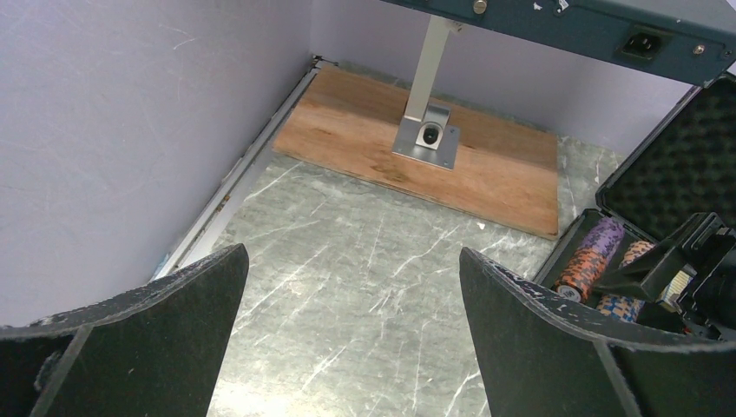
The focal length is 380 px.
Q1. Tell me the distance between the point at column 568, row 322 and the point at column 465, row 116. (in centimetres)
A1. ~62.4 centimetres

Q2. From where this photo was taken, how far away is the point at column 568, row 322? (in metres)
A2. ~0.076 metres

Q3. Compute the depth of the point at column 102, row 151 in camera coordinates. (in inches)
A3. ~13.4 inches

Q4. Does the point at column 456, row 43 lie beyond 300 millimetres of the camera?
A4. Yes

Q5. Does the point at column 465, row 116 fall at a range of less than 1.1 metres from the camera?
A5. Yes

